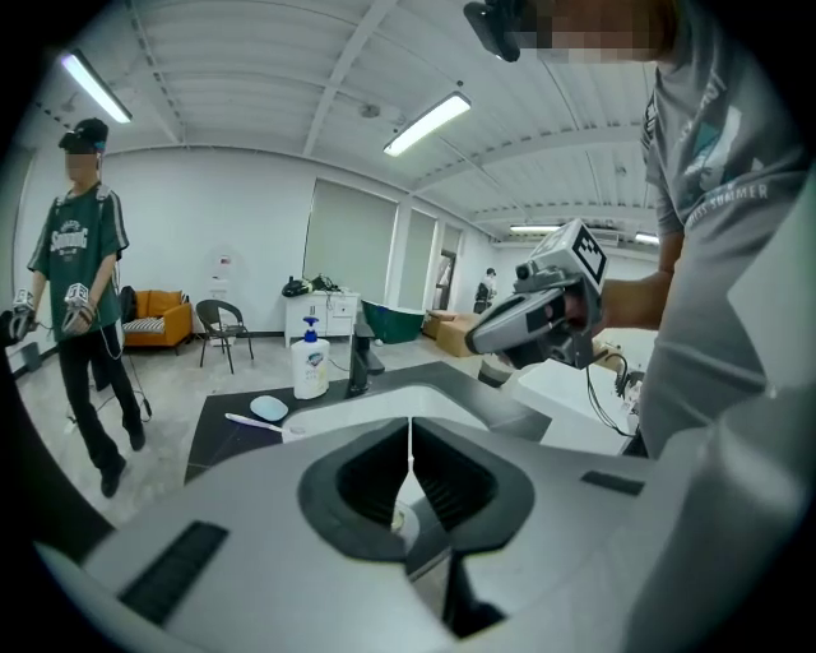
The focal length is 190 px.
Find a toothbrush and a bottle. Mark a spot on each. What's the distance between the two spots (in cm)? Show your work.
Toothbrush: pixel (256, 422), depth: about 30.3 cm
Bottle: pixel (310, 355), depth: about 40.7 cm
Difference in the image plane: about 15.4 cm
Depth difference = 40.7 - 30.3 = 10.4 cm
Straight-line distance = sqrt(difference in the image plane^2 + depth difference^2) = sqrt(15.4^2 + 10.4^2) = 18.6 cm
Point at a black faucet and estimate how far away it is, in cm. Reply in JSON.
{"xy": [366, 364], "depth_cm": 42.1}
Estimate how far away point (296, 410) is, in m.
0.381
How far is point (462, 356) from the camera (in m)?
2.978
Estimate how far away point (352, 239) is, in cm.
297.4
